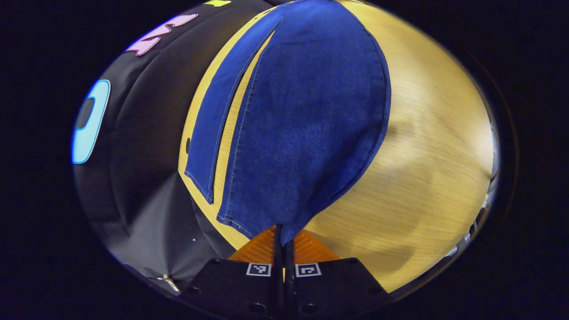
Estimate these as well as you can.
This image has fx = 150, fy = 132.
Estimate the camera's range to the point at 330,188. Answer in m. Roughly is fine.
Approximately 0.10 meters

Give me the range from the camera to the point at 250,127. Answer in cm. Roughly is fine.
Approximately 16 centimeters

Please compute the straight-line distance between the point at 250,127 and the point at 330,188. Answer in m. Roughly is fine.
Approximately 0.12 meters

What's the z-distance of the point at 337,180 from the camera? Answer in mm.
Approximately 99 millimeters

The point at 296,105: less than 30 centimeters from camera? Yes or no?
Yes

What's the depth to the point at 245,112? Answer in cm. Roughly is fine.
Approximately 17 centimeters

